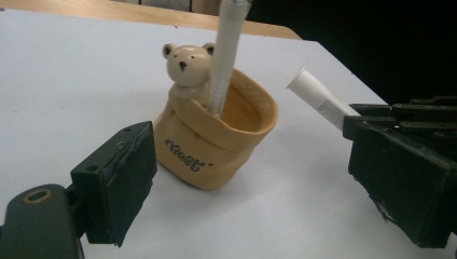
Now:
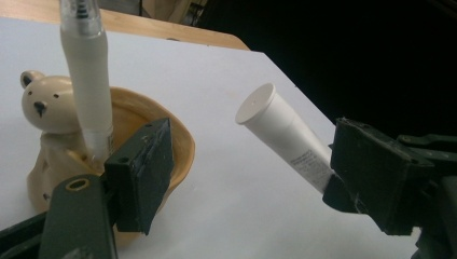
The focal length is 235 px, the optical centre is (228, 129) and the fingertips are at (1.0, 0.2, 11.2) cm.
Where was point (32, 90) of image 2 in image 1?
[176, 54]
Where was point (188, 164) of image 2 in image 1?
[273, 121]
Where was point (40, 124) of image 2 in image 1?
[180, 78]
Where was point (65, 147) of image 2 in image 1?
[191, 97]
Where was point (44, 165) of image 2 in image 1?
[171, 113]
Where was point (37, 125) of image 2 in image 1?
[174, 80]
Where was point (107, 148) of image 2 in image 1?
[224, 96]
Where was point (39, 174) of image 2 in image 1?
[165, 123]
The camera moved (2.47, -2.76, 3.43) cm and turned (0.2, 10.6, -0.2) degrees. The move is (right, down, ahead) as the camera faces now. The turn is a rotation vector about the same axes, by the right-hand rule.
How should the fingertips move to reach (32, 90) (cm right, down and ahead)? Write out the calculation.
In image 1: (176, 54)
Lens distortion: small
With the camera's turn undone = (176, 54) rotated by (-0.2, -10.6, 0.2) degrees = (128, 50)
Parallax in x = 128 − 32 = 96 px
Pixels from centre = 128 − 228 = -100 px
Depth = (focal length × move right − pixels from centre × move ahead) / parallax = (235 × 2.47 − (-100) × 3.43) / 96 = (580.45 − (-343)) / 96 = 923.45 / 96 = 9.6 cm
Right of the camera = (x − centre x) × depth / focal length = (32 − 228) × 9.6 / 235 = -8.0 cm
Down from the camera = (y − centre y) × depth / focal length = (90 − 129) × 9.6 / 235 = -1.6 cm
From the fingertips = (right, down, depth) − fingertips = (-8.0, -1.6, 9.6) − (1.0, 0.2, 11.2) = (-9.0, -1.8, -1.6) cm
Between the fingers? no
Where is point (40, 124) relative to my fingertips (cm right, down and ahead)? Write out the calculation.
In image 1: (180, 78)
Lens distortion: small
With the camera's turn undone = (180, 78) rotated by (-0.2, -10.6, 0.2) degrees = (133, 76)
Parallax in x = 133 − 40 = 93 px
Pixels from centre = 133 − 228 = -95 px
Depth = (focal length × move right − pixels from centre × move ahead) / parallax = (235 × 2.47 − (-95) × 3.43) / 93 = (580.45 − (-325.85)) / 93 = 906.3 / 93 = 9.7 cm
Right of the camera = (x − centre x) × depth / focal length = (40 − 228) × 9.7 / 235 = -7.8 cm
Down from the camera = (y − centre y) × depth / focal length = (124 − 129) × 9.7 / 235 = -0.2 cm
From the fingertips = (right, down, depth) − fingertips = (-7.8, -0.2, 9.7) − (1.0, 0.2, 11.2) = (-8.8, -0.4, -1.5) cm
Between the fingers? no
